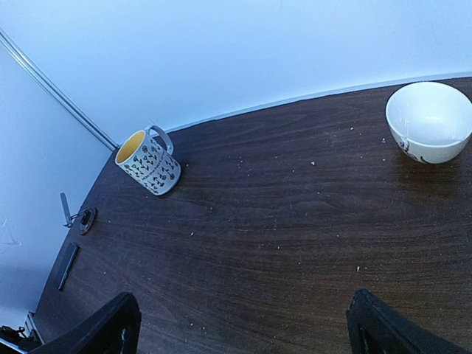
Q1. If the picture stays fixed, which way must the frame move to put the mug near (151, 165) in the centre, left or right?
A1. left

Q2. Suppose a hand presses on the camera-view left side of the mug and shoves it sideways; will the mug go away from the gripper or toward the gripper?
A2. toward the gripper

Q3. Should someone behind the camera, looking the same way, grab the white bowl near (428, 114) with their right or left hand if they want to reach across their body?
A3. left

